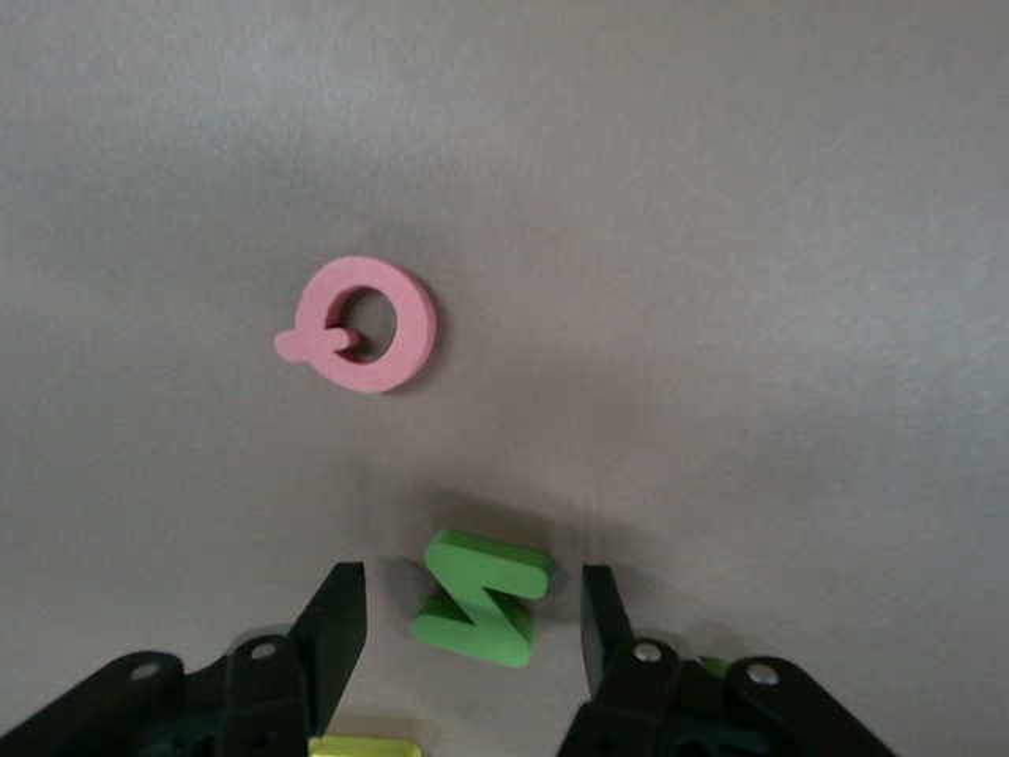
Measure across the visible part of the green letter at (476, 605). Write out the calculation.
Actual span ≈ 3.2 cm
Endpoints: (464, 653), (495, 539)
Apparent span = √((495 - 464)² + (653 - 539)²) = 118 px
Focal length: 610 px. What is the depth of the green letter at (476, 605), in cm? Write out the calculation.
Depth = focal length · actual span / apparent span = 610 · 3.2 / 118 = 16.5 cm
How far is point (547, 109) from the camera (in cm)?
13.6
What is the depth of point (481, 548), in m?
0.154
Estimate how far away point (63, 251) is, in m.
0.158
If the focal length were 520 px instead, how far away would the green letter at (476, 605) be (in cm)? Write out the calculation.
Depth = focal length · actual span / apparent span = 520 · 3.2 / 118 = 14.1 cm
